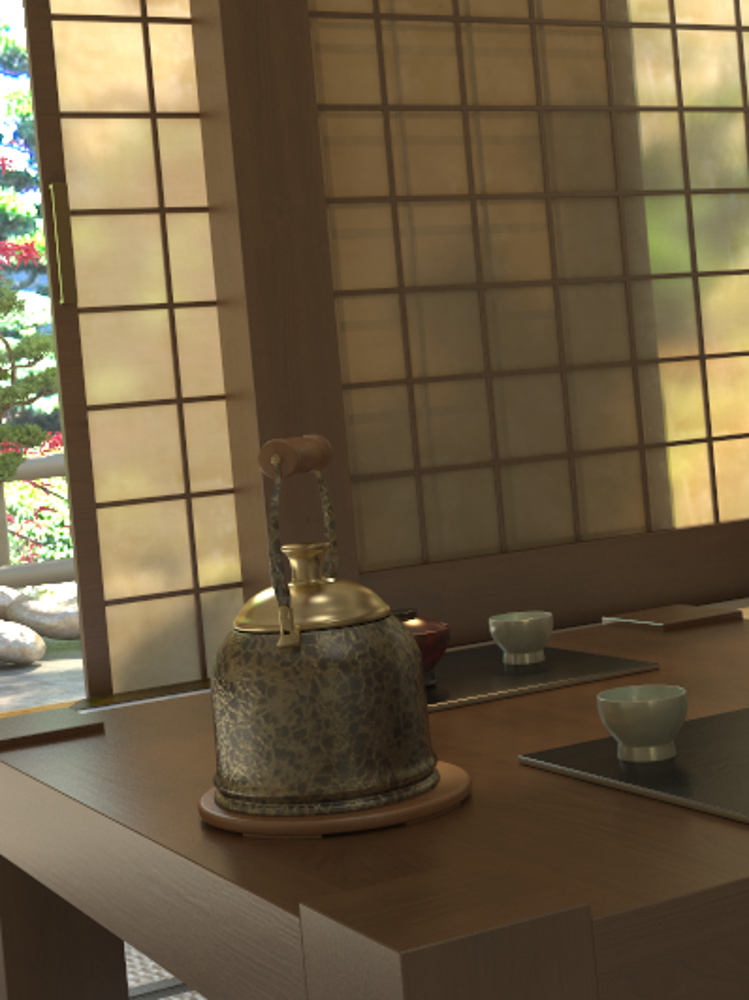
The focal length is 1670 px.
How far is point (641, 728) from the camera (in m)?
1.353
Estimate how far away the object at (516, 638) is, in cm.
192.9
